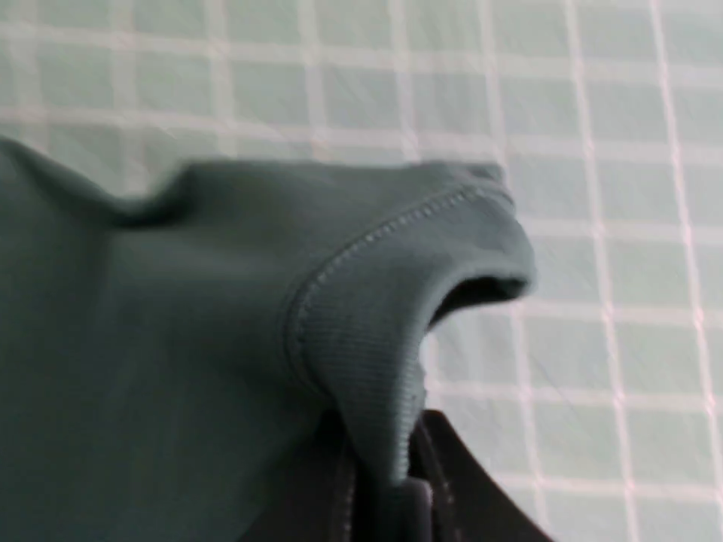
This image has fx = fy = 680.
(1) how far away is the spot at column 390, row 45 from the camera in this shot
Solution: ~340 millimeters
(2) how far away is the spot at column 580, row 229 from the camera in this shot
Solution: ~339 millimeters
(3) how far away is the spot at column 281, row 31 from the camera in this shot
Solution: ~336 millimeters
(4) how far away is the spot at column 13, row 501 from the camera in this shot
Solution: ~245 millimeters
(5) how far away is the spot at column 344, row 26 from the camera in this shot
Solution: ~338 millimeters
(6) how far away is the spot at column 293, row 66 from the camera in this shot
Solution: ~335 millimeters
